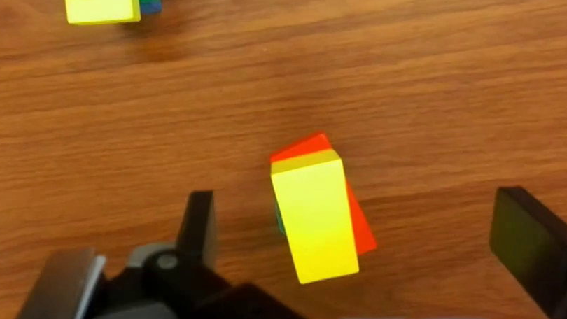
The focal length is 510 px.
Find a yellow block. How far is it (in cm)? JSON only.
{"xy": [318, 219], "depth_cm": 23.9}
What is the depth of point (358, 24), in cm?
29.6
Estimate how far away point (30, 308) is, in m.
0.097
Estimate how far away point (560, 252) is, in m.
0.127
